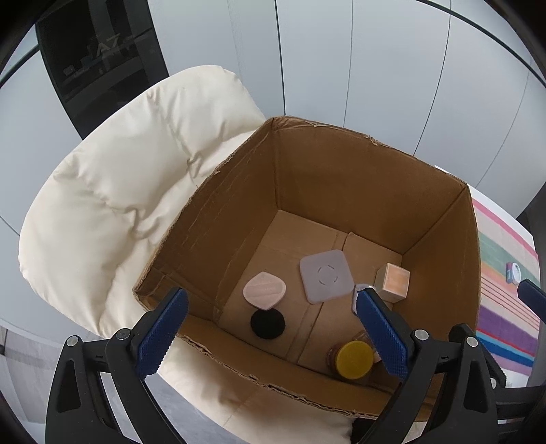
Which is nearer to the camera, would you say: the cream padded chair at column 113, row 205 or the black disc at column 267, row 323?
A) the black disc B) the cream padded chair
B
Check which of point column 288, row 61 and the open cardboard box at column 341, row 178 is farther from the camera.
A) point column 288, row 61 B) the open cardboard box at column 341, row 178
A
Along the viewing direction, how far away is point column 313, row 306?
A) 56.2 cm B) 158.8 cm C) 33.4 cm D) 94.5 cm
C
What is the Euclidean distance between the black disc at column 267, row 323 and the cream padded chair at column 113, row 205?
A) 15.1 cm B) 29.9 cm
B
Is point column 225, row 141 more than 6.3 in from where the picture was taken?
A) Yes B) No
A
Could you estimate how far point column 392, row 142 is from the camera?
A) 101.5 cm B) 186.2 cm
A
